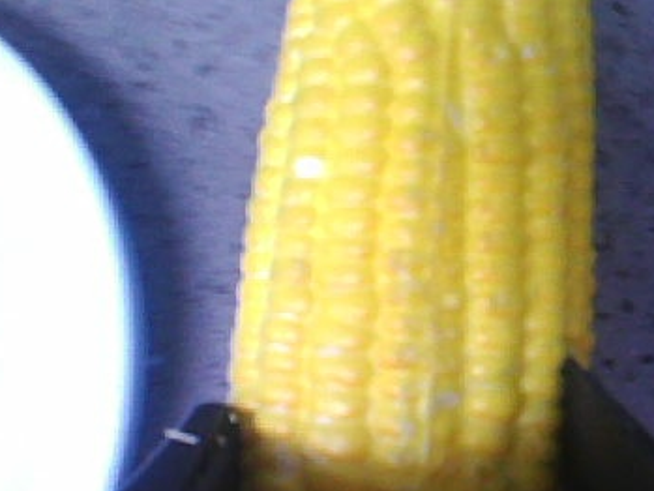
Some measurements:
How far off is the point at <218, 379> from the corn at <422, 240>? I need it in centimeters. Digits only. 10.7
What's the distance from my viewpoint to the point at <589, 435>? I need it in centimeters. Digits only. 9.9
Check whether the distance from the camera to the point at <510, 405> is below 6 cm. no
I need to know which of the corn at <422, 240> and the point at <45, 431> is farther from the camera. point at <45, 431>
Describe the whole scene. A yellow ear of corn fills the middle of the view, with dark gripper fingers on either side of its lower end. Part of a bright white object with a curved edge is at the left. Behind them is a purplish-grey surface with dark specks, and the picture is a little blurry.
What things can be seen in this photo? Corn cob, white round object, gripper fingers, speckled surface
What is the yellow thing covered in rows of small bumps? It is an ear of corn.
